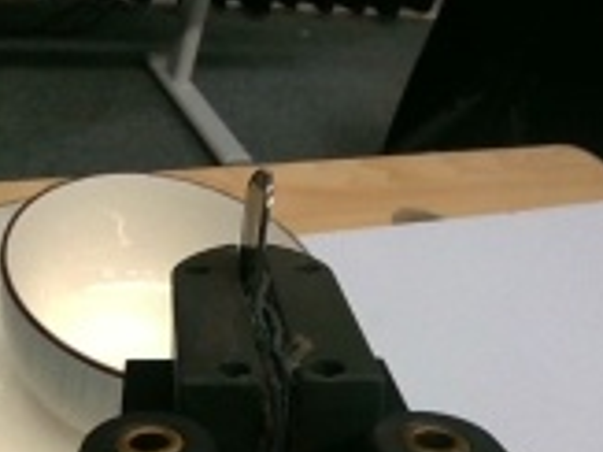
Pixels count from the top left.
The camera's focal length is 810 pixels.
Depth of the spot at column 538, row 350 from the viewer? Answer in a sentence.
The estimated depth of the spot at column 538, row 350 from the camera is 433 mm.
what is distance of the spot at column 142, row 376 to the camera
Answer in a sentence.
The range from the camera to the spot at column 142, row 376 is 91 mm.
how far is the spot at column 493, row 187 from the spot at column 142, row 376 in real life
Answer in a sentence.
Going straight from the spot at column 142, row 376 to the spot at column 493, row 187 covers 553 mm.
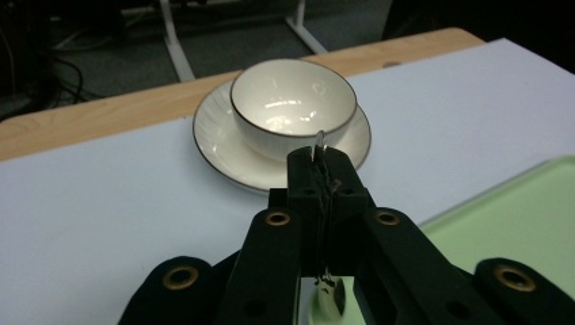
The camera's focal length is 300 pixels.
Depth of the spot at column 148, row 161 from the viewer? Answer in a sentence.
The estimated depth of the spot at column 148, row 161 from the camera is 296 mm.
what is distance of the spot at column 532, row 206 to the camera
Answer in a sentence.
The range from the camera to the spot at column 532, row 206 is 294 mm.
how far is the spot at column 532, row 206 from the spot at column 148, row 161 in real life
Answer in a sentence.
Going straight from the spot at column 148, row 161 to the spot at column 532, row 206 covers 389 mm.
